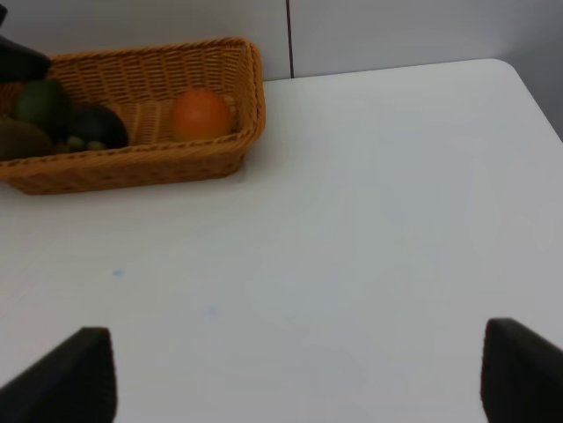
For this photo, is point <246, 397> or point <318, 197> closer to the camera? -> point <246, 397>
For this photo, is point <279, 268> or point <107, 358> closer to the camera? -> point <107, 358>
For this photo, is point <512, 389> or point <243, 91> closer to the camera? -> point <512, 389>
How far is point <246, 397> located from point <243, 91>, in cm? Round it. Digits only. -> 35
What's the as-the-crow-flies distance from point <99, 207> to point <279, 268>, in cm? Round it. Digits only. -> 20
